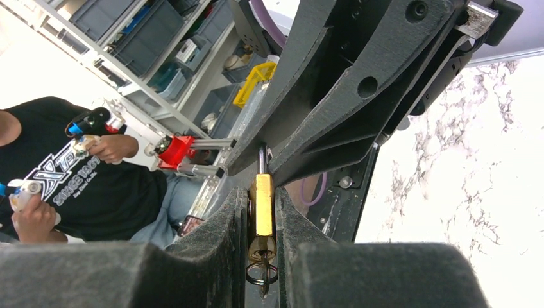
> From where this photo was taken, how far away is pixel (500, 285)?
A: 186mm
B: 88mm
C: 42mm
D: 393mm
D
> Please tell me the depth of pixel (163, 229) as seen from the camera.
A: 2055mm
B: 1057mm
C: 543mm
B
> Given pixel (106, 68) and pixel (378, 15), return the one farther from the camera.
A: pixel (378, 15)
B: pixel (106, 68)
B
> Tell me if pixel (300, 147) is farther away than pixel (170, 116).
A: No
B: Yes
A
